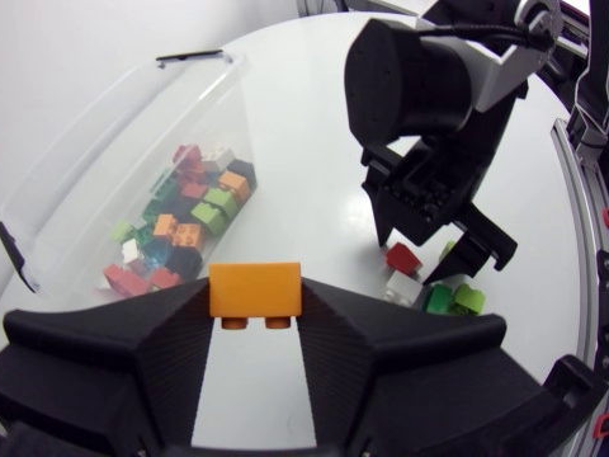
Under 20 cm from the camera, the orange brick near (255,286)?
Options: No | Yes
Yes
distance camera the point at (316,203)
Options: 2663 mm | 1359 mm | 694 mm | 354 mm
354 mm
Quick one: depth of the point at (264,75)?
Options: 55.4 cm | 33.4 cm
55.4 cm
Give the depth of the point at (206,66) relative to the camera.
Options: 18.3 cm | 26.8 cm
26.8 cm
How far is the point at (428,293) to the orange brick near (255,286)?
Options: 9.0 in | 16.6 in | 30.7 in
9.0 in
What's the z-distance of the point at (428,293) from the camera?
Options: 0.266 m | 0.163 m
0.266 m
